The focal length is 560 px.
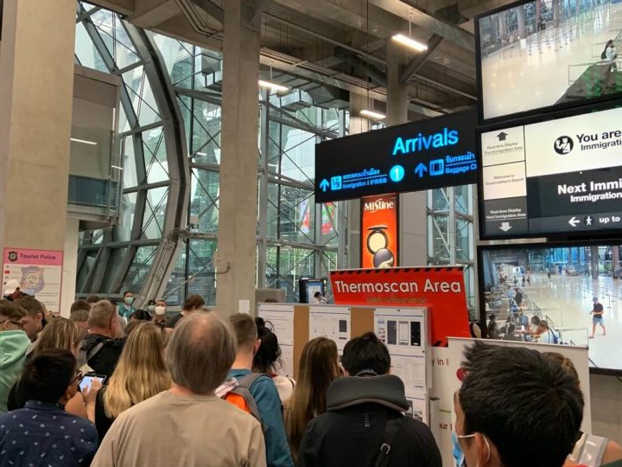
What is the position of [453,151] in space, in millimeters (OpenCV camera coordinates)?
(1828, -1052, 7222)

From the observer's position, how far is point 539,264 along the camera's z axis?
455cm

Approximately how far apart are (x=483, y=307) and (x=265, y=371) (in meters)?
2.37

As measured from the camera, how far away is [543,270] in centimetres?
453

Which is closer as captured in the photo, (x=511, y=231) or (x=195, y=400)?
(x=195, y=400)

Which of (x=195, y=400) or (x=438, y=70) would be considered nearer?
(x=195, y=400)

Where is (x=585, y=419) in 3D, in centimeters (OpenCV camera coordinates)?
(159, 107, 327)

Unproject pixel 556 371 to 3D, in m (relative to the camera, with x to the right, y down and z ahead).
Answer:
(0.48, 0.27, 1.09)

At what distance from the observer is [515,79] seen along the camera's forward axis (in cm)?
484

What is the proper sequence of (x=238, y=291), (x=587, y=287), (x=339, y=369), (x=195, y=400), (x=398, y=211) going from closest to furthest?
(x=195, y=400)
(x=339, y=369)
(x=587, y=287)
(x=238, y=291)
(x=398, y=211)

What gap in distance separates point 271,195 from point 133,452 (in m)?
15.4

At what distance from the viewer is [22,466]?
6.48 feet

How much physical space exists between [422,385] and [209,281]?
12.0m

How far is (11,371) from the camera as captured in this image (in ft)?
9.31

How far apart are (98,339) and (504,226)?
3327 mm

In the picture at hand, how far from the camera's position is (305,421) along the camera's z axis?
9.36 feet

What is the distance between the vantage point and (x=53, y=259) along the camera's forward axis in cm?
641

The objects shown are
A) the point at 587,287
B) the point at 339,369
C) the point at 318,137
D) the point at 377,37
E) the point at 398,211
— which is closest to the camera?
the point at 339,369

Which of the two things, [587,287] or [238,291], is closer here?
[587,287]

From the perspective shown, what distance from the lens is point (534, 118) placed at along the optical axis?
464 cm

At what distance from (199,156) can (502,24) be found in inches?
467

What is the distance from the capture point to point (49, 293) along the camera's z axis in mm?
6342

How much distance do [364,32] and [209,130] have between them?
5190 millimetres
